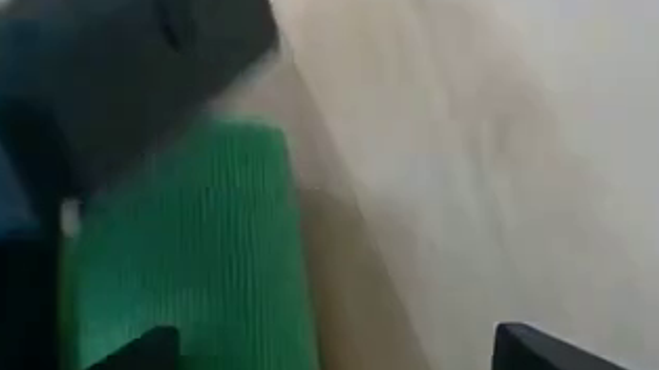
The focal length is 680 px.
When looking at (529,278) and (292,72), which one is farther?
(292,72)

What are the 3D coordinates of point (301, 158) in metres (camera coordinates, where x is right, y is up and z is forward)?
(-0.007, 0.006, 0.154)

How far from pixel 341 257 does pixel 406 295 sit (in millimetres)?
16

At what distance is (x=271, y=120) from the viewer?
0.16 metres

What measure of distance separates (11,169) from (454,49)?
0.10m

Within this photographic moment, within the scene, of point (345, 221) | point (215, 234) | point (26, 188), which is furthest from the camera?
point (345, 221)

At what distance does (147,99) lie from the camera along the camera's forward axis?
87mm

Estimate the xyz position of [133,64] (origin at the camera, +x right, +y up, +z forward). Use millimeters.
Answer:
(-25, 15, 85)

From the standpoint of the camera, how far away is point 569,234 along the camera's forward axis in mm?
130

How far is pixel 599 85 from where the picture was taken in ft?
0.45

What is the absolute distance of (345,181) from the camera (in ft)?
0.49

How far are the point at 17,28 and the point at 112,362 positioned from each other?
1.66 inches

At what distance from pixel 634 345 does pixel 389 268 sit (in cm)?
4.7

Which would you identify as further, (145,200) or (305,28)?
(305,28)

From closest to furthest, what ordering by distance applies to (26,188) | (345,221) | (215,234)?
(26,188)
(215,234)
(345,221)

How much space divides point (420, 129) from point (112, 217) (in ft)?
0.22

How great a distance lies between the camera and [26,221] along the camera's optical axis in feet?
0.28

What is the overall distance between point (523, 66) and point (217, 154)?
6.5cm

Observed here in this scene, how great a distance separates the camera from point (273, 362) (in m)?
0.12

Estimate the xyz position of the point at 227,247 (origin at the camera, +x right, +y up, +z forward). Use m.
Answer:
(-0.019, -0.011, 0.124)

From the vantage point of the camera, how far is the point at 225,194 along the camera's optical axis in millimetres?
128

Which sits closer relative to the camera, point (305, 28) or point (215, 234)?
point (215, 234)

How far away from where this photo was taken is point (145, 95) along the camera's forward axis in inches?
3.41
